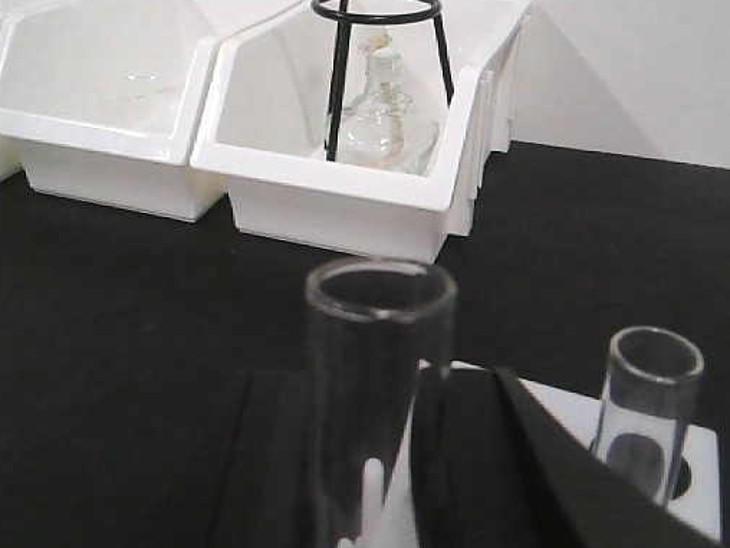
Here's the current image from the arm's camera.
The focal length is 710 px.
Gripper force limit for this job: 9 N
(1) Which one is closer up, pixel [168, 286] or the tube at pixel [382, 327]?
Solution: the tube at pixel [382, 327]
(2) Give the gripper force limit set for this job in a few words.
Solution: 9 N
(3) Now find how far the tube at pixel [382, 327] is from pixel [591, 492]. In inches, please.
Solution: 1.3 inches
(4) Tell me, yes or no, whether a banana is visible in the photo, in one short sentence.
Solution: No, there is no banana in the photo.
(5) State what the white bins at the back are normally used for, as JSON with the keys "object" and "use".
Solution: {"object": "white bins", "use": "storing and sorting items"}
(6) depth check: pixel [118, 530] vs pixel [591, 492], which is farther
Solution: pixel [118, 530]
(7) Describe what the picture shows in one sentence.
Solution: Two clear glass tubes stand in the foreground on a dark surface, with a white holder under the right one, and white bins behind them, one containing clear glassware and a black metal stand.
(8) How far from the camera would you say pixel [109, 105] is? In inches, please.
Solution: 21.4 inches
